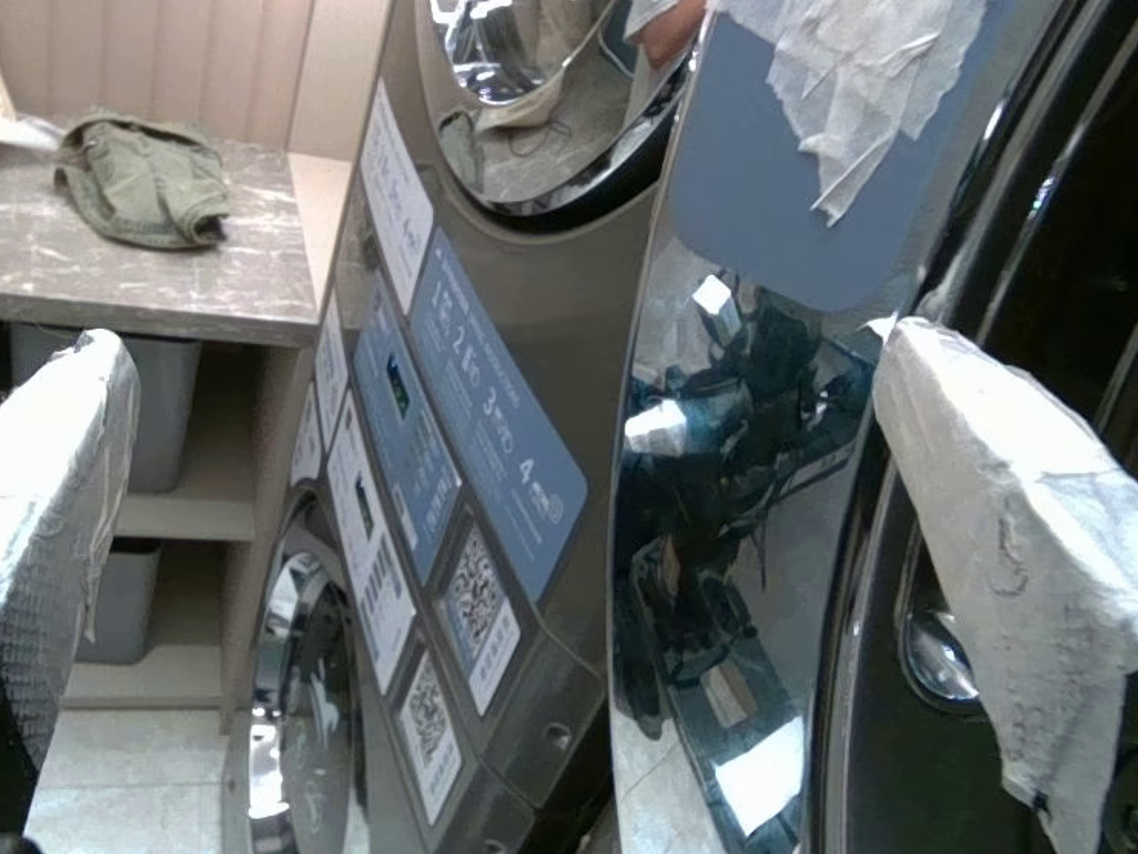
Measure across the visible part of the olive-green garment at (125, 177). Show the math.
Actual size: about 23.9 cm
Opposite edges: (57, 165), (226, 197)
Apparent size = sqrt((226 - 57)^2 + (197 - 165)^2) = 172 px
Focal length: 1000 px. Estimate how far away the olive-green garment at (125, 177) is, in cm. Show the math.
Depth = focal length * actual size / apparent size = 1000 * 23.9 / 172 = 139.0 cm
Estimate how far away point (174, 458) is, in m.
1.46
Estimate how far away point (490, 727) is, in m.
0.64
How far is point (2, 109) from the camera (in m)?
1.37
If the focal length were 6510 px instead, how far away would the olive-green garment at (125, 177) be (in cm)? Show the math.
Depth = focal length * actual size / apparent size = 6510 * 23.9 / 172 = 904.6 cm
